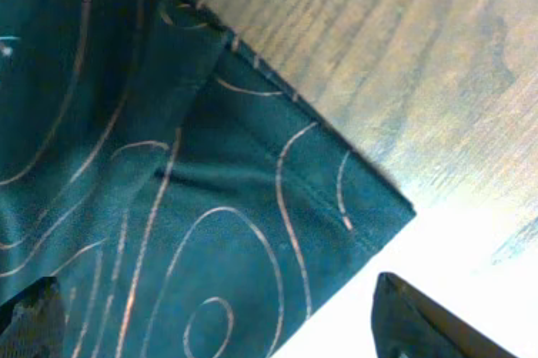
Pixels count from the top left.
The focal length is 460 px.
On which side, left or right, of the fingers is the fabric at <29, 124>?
Left.
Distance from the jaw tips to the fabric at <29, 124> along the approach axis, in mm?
Roughly 76 millimeters.
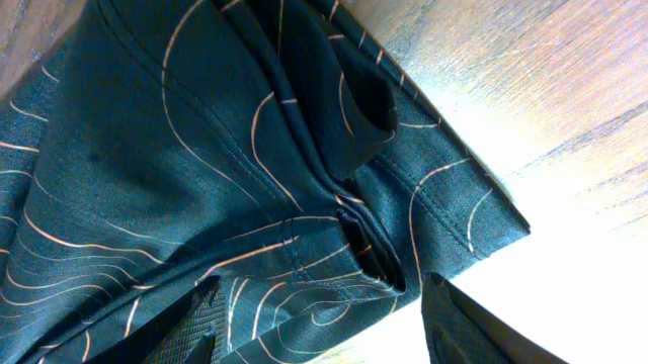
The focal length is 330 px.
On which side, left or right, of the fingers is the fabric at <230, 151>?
Left.
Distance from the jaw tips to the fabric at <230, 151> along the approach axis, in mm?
Roughly 20 millimeters.
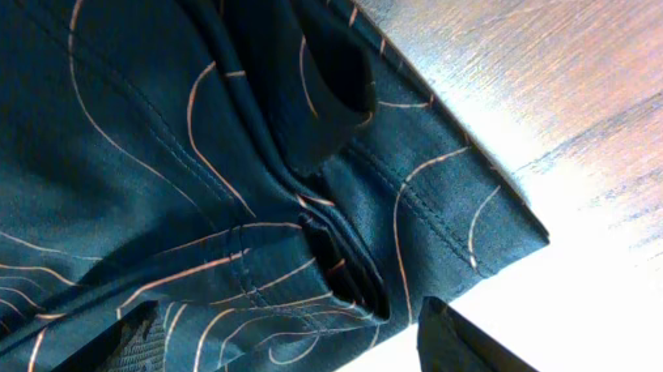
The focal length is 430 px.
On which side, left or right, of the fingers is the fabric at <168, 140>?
Left.
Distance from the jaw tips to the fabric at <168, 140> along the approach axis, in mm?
Roughly 21 millimeters.
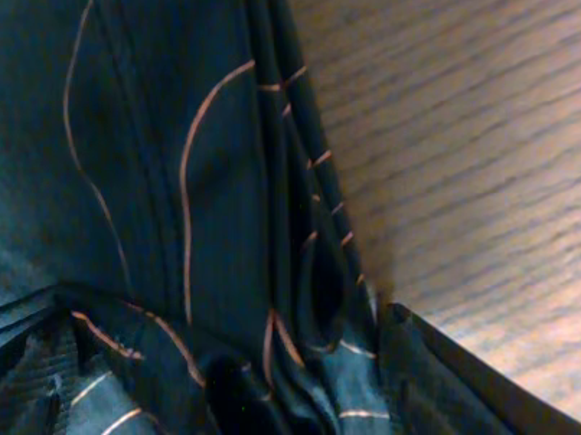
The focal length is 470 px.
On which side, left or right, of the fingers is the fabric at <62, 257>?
Left.
